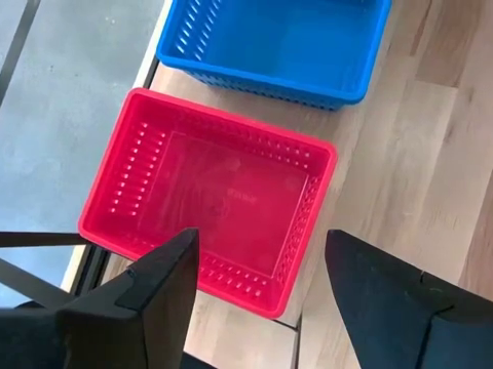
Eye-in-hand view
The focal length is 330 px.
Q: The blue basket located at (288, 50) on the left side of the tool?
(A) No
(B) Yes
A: (A)
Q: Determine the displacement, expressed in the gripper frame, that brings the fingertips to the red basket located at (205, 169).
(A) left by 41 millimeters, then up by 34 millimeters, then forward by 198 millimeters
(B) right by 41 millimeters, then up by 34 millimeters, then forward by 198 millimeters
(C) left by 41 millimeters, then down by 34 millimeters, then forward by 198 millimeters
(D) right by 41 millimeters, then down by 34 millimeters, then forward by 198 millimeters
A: (C)
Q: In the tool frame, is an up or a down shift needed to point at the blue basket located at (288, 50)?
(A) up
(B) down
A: (A)
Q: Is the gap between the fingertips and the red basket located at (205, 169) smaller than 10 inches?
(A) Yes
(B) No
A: (A)
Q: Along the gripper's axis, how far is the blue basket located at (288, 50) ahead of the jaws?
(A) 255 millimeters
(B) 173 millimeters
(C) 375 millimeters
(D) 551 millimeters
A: (A)
